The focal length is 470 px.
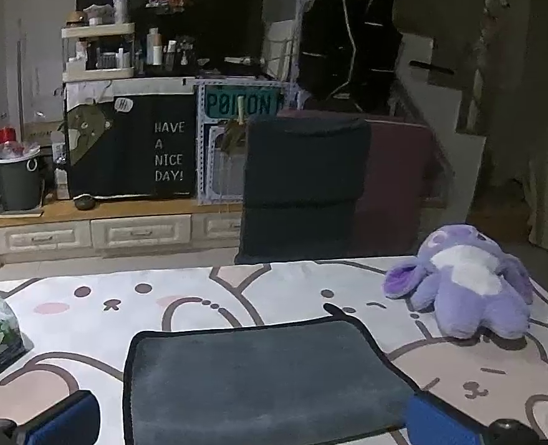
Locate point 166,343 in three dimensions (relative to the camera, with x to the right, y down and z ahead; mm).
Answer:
(-126, 140, 525)

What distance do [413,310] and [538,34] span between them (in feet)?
9.645

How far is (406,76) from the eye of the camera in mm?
2202

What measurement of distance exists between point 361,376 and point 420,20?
2.143 m

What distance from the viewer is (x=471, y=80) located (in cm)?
234.1

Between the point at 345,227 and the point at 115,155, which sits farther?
the point at 115,155

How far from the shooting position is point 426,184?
2.537 metres

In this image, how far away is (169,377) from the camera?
470 millimetres

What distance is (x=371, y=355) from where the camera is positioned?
0.529 m

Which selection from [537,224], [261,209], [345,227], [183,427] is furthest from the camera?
[537,224]

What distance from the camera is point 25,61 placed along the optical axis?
2.107 m

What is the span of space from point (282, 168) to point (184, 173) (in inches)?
40.30

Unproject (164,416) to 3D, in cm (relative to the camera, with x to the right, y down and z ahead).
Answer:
(-10.4, 18.3, 40.9)

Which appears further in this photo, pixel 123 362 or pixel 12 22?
pixel 12 22

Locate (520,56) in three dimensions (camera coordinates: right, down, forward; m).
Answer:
(1.688, -1.193, 2.748)

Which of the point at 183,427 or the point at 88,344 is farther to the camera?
the point at 88,344

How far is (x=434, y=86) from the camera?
227.1 cm

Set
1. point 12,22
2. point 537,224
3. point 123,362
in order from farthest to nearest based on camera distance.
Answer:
1. point 537,224
2. point 12,22
3. point 123,362

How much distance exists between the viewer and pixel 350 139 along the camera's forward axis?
53.90 inches

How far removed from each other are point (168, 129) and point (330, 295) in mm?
1661

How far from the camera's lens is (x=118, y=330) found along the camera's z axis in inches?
21.63

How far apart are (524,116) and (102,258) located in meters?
2.880

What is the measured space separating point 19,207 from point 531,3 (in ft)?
10.961
